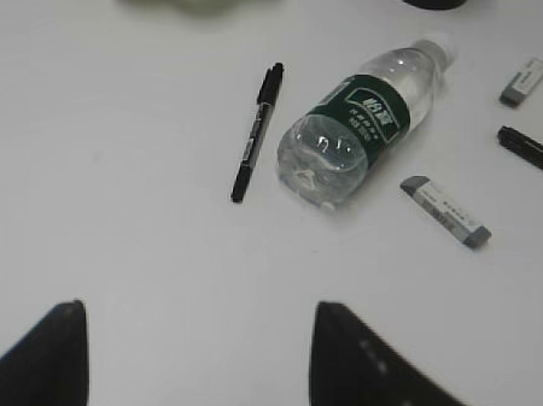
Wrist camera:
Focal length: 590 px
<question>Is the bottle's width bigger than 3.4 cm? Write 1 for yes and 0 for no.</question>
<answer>1</answer>
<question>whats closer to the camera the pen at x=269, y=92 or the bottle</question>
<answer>bottle</answer>
